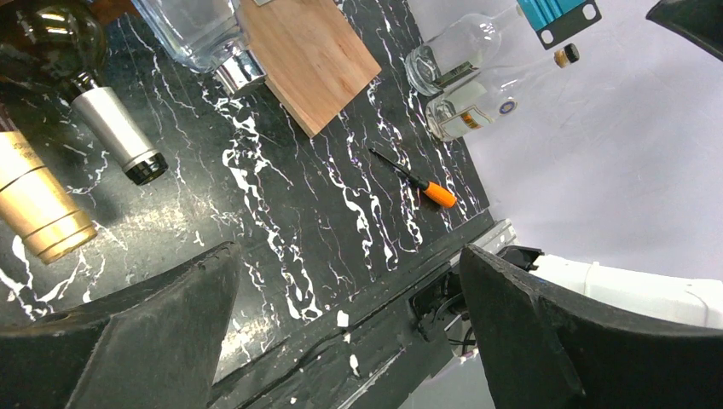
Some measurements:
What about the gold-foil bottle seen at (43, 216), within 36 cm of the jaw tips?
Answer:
Yes
